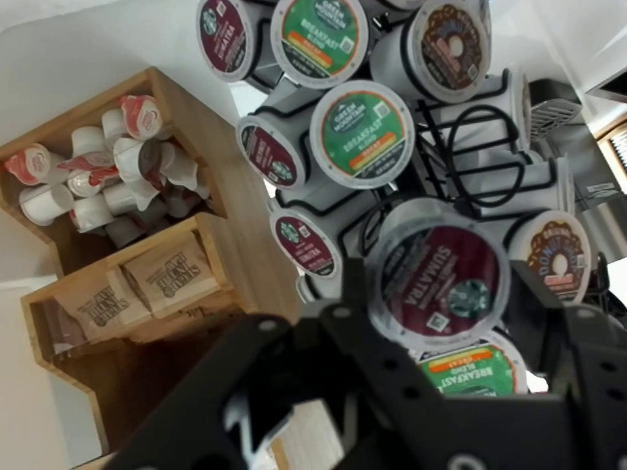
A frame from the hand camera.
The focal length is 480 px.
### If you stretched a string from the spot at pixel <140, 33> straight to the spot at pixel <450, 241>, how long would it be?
30 cm

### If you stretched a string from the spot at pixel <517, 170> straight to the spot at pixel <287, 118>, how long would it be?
12 cm

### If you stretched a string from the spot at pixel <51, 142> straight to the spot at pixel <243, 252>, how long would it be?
19 cm

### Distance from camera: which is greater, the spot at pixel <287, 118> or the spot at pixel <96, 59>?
The spot at pixel <96, 59>

